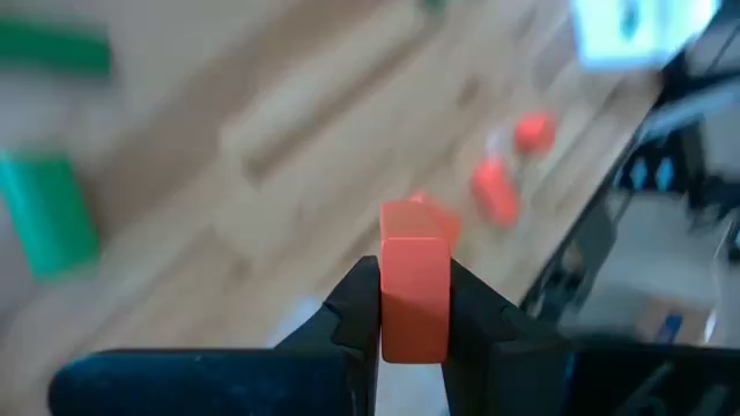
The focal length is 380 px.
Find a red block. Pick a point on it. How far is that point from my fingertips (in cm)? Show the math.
Where the fingertips would meet: pixel (407, 276), depth ≈ 11.0 cm
Red block: pixel (413, 297), depth ≈ 8.3 cm
Ahead = object depth − fingertip depth = 8.3 − 11.0 = -2.7 cm
Right of the fingertips ≈ -0.1 cm
Down from the fingertips ≈ 0.0 cm
Straight-line distance = √(ahead² + right² + down²) = √((-2.7)² + (-0.1)² + 0.0²) = 2.7 cm
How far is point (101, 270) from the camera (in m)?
0.221
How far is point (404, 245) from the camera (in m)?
0.084
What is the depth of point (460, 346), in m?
0.073
